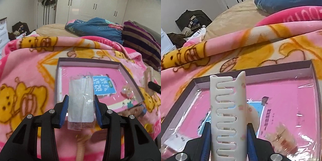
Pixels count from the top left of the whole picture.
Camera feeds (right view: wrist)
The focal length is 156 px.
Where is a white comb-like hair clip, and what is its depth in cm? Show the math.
Pixel: (228, 117)
Edge pixels: (210, 121), (247, 120)
Span in pixels = sqrt((247 - 210)^2 + (121 - 120)^2) = 37 px
Physical span ≈ 2.6 cm
Depth = focal length * physical span / span in pixels = 156 * 2.6 / 37 = 11.0 cm
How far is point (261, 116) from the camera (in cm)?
26.4
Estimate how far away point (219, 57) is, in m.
0.53
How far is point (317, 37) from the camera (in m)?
0.35
